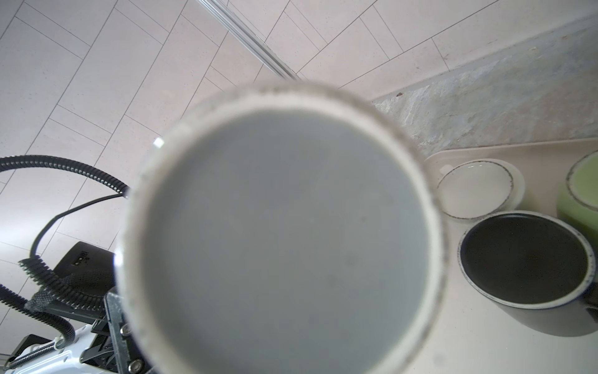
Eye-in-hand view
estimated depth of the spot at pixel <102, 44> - 540 millimetres
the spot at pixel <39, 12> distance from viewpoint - 489 millimetres
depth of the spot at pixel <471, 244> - 204 millimetres
